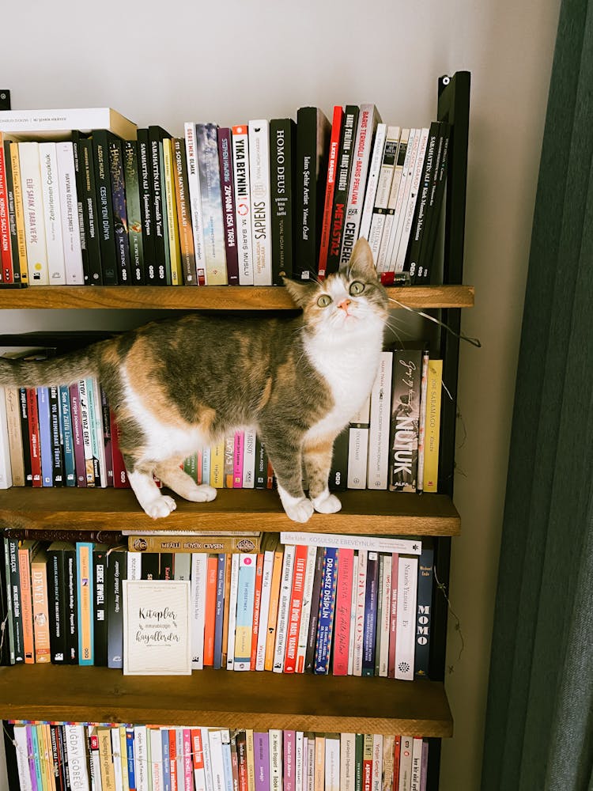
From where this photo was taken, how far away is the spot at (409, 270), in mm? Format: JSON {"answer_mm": 1090}
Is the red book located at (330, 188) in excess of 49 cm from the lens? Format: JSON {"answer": true}
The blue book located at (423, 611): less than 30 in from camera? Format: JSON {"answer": false}
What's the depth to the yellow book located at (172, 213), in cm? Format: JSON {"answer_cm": 109.5}
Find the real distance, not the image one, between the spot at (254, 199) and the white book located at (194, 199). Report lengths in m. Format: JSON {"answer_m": 0.079}
